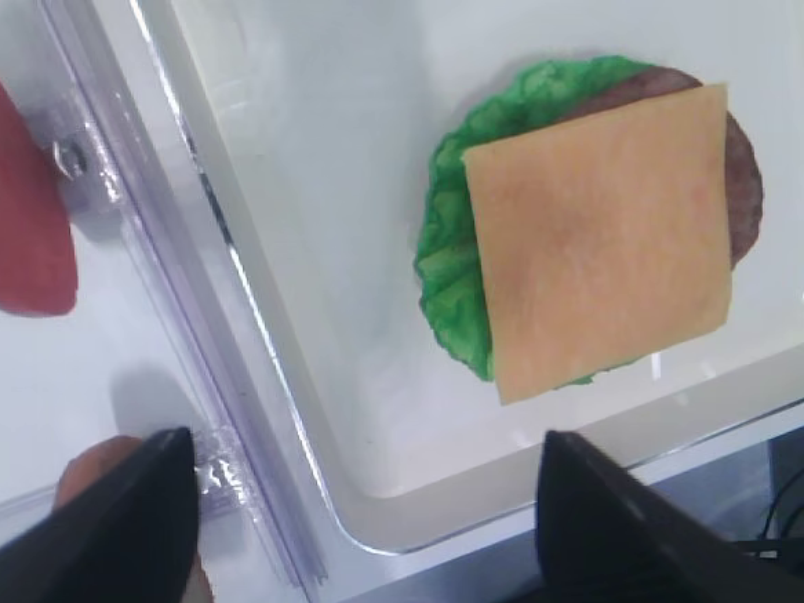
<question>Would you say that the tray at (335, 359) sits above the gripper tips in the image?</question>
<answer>Yes.</answer>
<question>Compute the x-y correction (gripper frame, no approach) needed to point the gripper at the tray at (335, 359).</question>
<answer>Left by 1.1 centimeters, down by 4.9 centimeters.</answer>
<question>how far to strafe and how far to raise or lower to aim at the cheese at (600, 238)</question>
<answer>Right by 7.4 centimeters, up by 1.1 centimeters.</answer>
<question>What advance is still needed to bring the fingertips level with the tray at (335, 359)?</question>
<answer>13.8 centimeters.</answer>
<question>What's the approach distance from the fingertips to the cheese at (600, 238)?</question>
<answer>10.1 centimeters.</answer>
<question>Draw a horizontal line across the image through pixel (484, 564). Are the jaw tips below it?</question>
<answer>No.</answer>
